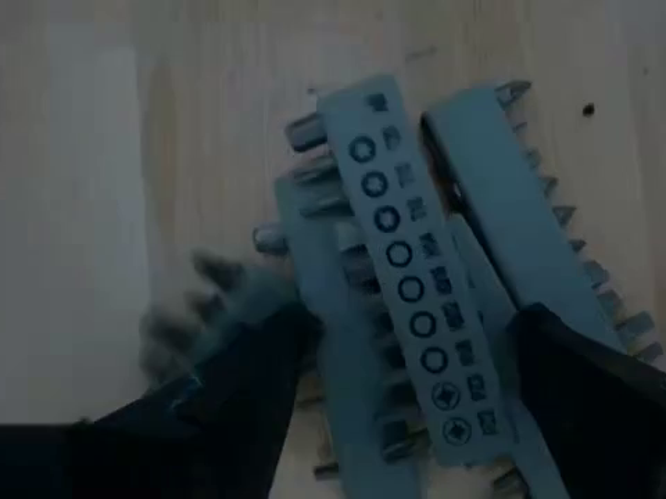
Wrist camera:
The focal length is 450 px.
Before I go further, how long is the grey bit holder strip near (383, 168)? A rough figure will do. Spell it out.
Answer: Eighty-eight millimetres.
What's the grey bit holder strip near (383, 168)'s width? A rough figure will do. Spell it out.
Answer: Eighteen millimetres.
